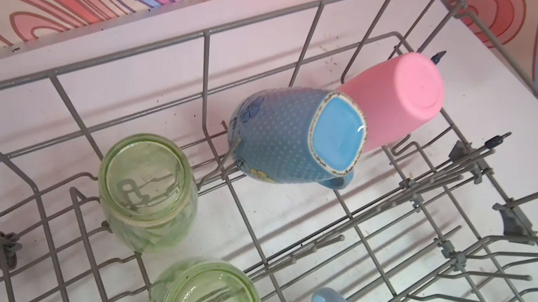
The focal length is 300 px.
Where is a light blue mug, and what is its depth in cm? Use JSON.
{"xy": [296, 131], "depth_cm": 20.0}
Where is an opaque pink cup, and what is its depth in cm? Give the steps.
Pixel: (396, 92)
Opposite edges: (380, 63), (410, 132)
Size in the image = √((410 - 380)² + (132 - 63)²) = 75 px
Actual size ≈ 6.5 cm
Distance from the camera = focal length × actual size / size in the image = 300 × 6.5 / 75 = 26.0 cm
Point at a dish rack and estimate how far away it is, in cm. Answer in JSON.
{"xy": [352, 252], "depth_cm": 34.7}
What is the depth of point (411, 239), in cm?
36.7
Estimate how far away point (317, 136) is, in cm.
19.8
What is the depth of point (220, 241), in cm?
33.1
